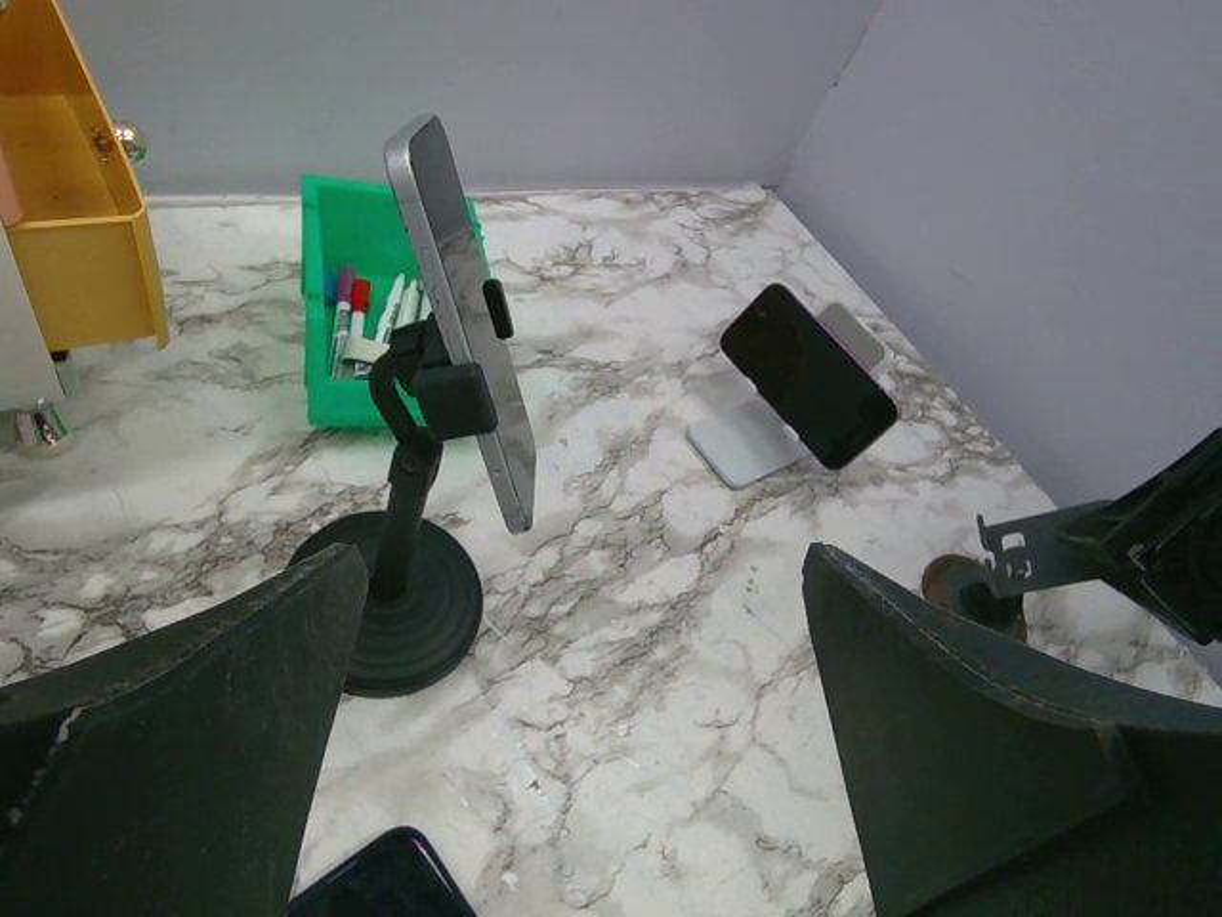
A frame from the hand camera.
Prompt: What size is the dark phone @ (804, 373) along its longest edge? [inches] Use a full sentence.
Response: A ruler laid along the dark phone @ (804, 373) would read about 5.6 in.

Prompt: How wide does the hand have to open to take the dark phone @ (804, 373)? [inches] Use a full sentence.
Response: Side to side, the width of the dark phone @ (804, 373) is about 2.6 in.

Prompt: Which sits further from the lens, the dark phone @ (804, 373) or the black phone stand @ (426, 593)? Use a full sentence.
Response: Ranking the black phone stand @ (426, 593) and the dark phone @ (804, 373) by depth, the farther comes out as the dark phone.

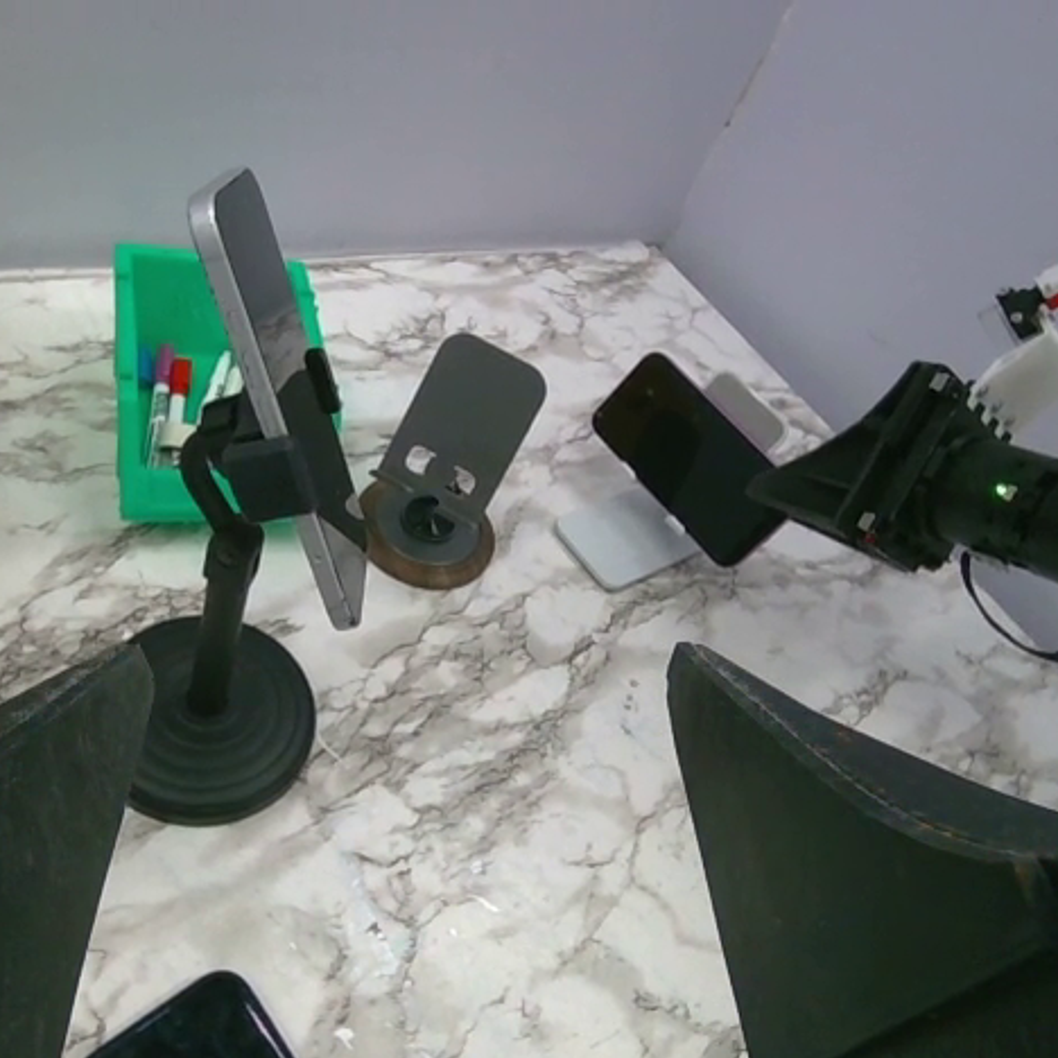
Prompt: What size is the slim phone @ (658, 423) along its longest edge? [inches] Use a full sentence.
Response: A ruler laid along the slim phone @ (658, 423) would read about 5.5 in.

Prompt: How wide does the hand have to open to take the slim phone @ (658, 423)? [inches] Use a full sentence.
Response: Side to side, the width of the slim phone @ (658, 423) is about 2.7 in.

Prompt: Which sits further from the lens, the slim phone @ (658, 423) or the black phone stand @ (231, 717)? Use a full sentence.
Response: Ranking the black phone stand @ (231, 717) and the slim phone @ (658, 423) by depth, the farther comes out as the slim phone.

